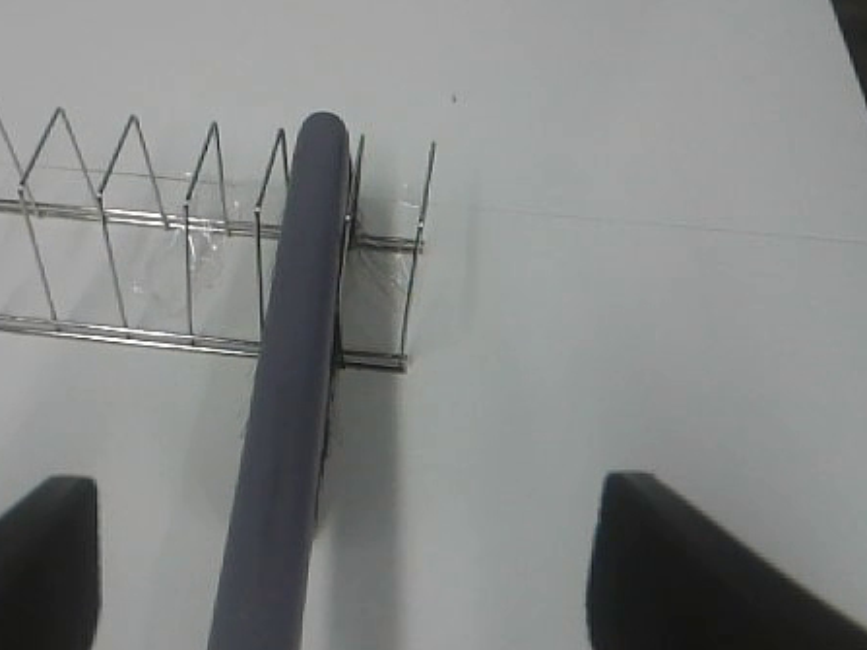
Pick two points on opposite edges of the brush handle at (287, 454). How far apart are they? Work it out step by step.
True span ≈ 3.0 cm
Opposite edges: (243, 448), (322, 460)
Span in the image = sqrt((322 - 243)^2 + (460 - 448)^2) = 80 px
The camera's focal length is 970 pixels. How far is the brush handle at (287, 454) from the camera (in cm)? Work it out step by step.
Distance = focal length * true span / span in the image = 970 * 3.0 / 80 = 36.4 cm
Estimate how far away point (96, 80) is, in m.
0.649
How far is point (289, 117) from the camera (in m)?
0.633
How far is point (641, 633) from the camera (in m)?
0.105
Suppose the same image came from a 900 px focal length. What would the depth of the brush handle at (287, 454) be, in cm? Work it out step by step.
Distance = focal length * true span / span in the image = 900 * 3.0 / 80 = 33.8 cm
